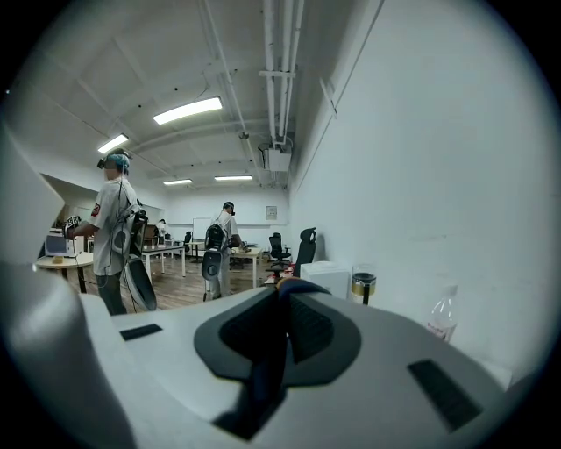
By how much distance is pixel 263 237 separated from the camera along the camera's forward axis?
16.246 feet

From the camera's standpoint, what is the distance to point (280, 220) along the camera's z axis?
5029 mm

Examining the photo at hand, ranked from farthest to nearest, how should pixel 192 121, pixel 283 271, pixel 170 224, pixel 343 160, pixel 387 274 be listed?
pixel 170 224 > pixel 192 121 > pixel 283 271 > pixel 343 160 > pixel 387 274

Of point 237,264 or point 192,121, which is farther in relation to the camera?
point 237,264

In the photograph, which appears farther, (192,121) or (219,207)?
(219,207)

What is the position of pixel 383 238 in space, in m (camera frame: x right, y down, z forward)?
(0.492, 0.081, 0.520)

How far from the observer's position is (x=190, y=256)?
488.8 centimetres

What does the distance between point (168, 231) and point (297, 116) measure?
627.5 centimetres

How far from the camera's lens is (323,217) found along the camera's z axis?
1.375m

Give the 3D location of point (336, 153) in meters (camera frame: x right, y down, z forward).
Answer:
(0.488, -0.579, 0.995)

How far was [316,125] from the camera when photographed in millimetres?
1432

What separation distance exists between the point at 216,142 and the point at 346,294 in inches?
157.82

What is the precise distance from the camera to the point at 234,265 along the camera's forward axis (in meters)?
4.298

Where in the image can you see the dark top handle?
(268,368)

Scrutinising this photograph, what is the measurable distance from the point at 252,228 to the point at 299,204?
2.563m

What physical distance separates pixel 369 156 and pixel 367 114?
0.827 ft

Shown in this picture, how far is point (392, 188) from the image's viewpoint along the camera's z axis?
45.8 centimetres

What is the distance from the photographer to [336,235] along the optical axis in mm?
1061
